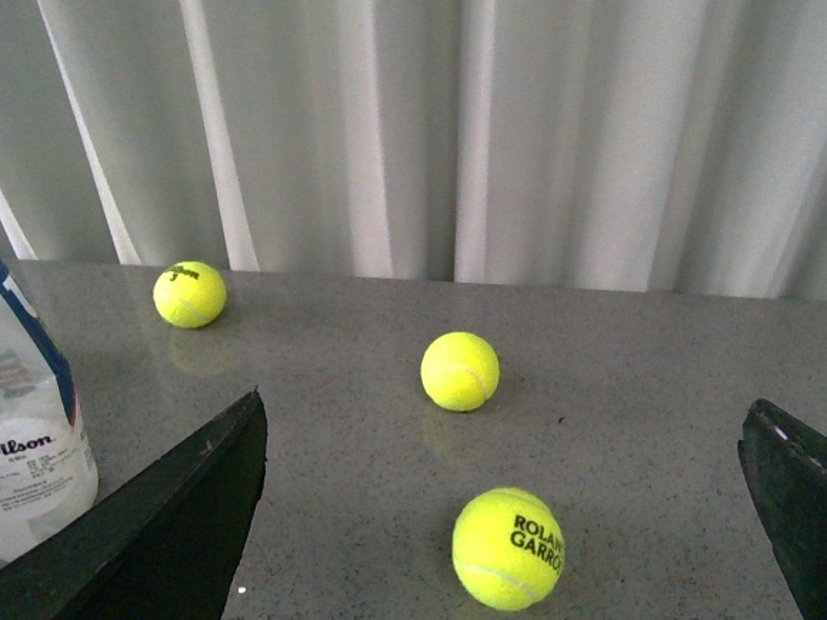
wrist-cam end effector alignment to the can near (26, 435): 250 mm left, 167 mm down
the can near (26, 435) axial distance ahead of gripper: 159 mm
